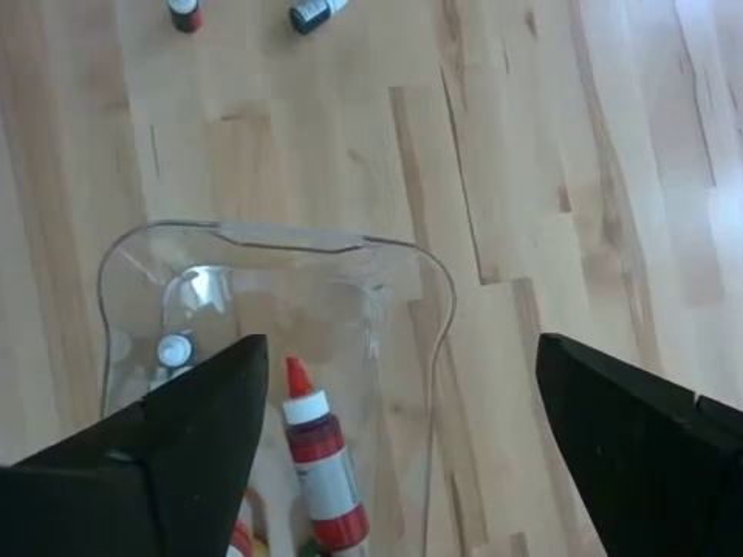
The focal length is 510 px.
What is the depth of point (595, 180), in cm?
40.0
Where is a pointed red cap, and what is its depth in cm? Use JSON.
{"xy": [299, 384], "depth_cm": 31.4}
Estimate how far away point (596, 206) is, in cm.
39.9
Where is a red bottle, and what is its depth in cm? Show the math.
Position in the image: (324, 466)
Edge pixels: (293, 460), (344, 445)
Size in pixels = √((344 - 293)² + (460 - 445)²) = 53 px
Physical size ≈ 3.2 cm
Distance = focal length × physical size / size in pixels = 510 × 3.2 / 53 = 30.8 cm
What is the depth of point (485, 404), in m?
0.367
